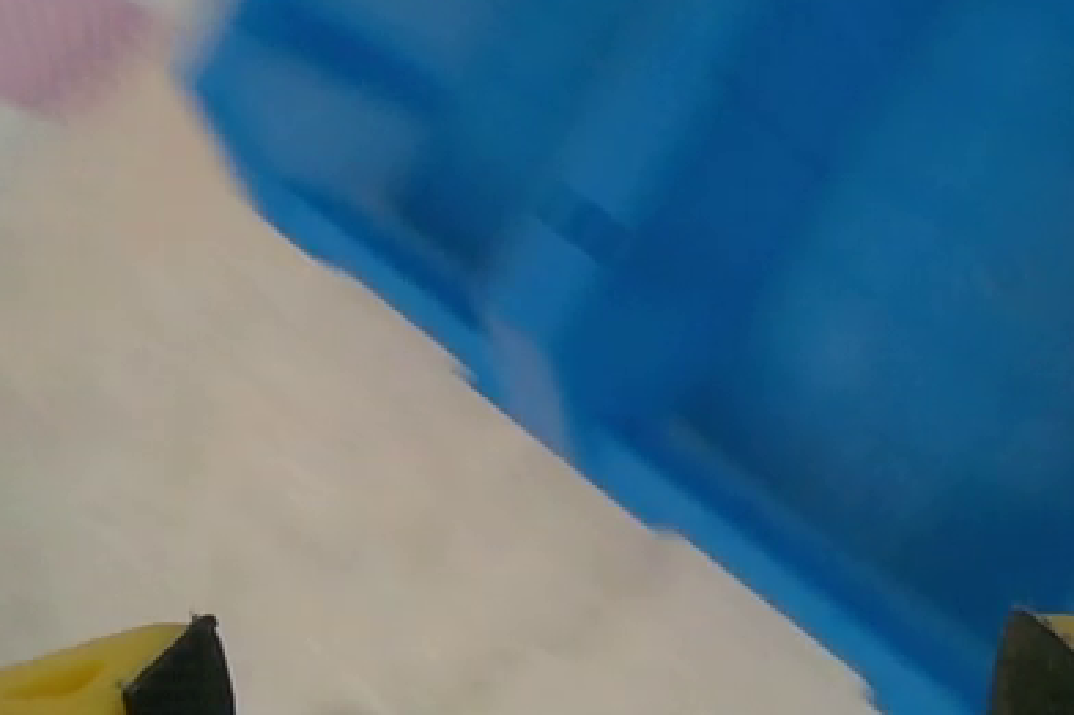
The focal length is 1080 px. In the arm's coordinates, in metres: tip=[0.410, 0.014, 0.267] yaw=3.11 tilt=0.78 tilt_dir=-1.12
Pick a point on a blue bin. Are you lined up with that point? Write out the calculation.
Blue bin: pixel (880, 58)
Where the gripper would land if lowered straight down: (965, 554)
Error right in the image: about -0.010 m
Error up in the image: about 0.149 m
Image right, in the arm's axes = (cos(yaw), sin(yaw)) = (cos(3.11), sin(3.11)) = (-1.000, 0.032)
Image up, in the arm's axes = (-sin(yaw), cos(yaw)) = (-0.032, -1.000)
Move = error right * image right + error up * image up = -0.010 * (-1.000, 0.032) + 0.149 * (-0.032, -1.000) = (0.005, -0.149) m
Goal = tip + move = (0.410, 0.014) + (0.005, -0.149) = (0.415, -0.135) m
Length of the move = sqrt(0.005^2 + (-0.149)^2) = 0.149 m
Lined up (within 0.02 m)? 0.149 >= 0.02, so no
